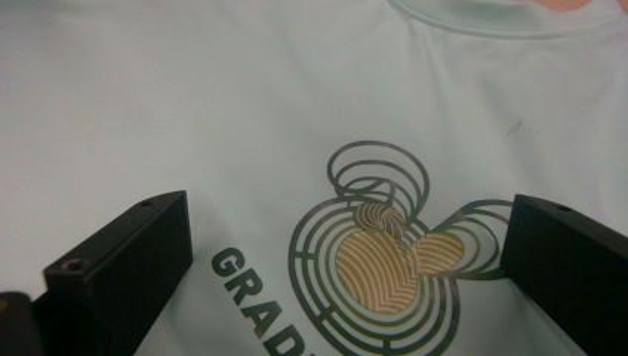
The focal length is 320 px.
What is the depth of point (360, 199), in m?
0.103
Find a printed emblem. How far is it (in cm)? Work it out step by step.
Location: (378, 266)
Opposite edges: (304, 217), (458, 294)
Span in the image = sqrt((458 - 304)**2 + (294 - 217)**2) = 172 px
Real span ~ 4.9 cm
Depth = focal length * real span / span in the image = 320 * 4.9 / 172 = 9.1 cm
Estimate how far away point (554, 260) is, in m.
0.066
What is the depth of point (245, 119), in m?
0.117
